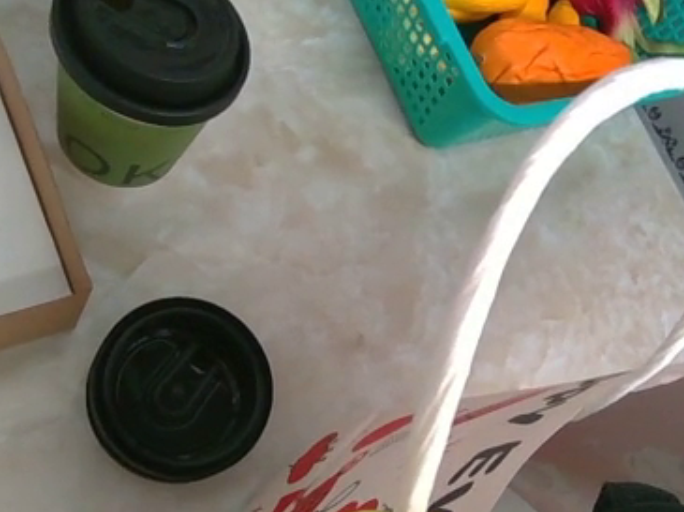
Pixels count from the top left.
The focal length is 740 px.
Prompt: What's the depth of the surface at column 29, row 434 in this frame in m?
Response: 0.360 m

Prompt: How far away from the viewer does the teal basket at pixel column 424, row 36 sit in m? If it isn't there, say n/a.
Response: 0.483 m

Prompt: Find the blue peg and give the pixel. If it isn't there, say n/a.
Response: n/a

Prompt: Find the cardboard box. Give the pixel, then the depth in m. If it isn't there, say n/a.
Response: column 36, row 147, 0.368 m

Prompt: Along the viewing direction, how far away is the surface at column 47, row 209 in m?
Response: 0.371 m

